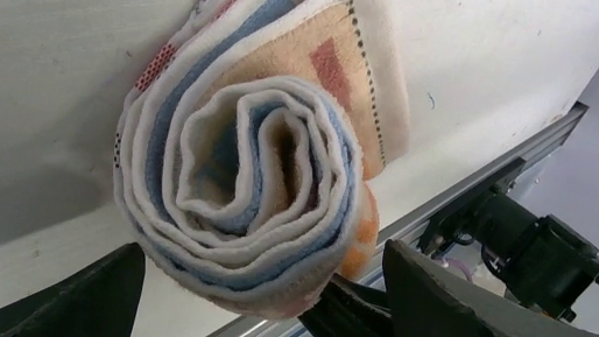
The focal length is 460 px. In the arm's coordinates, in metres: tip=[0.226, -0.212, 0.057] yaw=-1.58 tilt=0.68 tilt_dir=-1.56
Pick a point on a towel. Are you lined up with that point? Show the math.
Towel: pixel (256, 126)
Where the gripper would land if lowered vertically: (264, 245)
Error right in the picture ≈ 0.005 m
Error up in the picture ≈ 0.043 m
Picture right, in the arm's axes = (cos(yaw), sin(yaw)) = (cos(-1.58), sin(-1.58)) = (-0.009, -1.000)
Picture up, in the arm's axes = (-sin(yaw), cos(yaw)) = (1.000, -0.009)
Move = error right × picture right + error up × picture up = 0.005 × (-0.009, -1.000) + 0.043 × (1.000, -0.009) = (0.043, -0.005) m
Target = tip + move = (0.226, -0.212) + (0.043, -0.005) = (0.269, -0.217) m
Distance to move = √(0.043² + (-0.005)²) = 0.043 m
Lined up (within 0.02 m)? 0.043 ≥ 0.02, so no
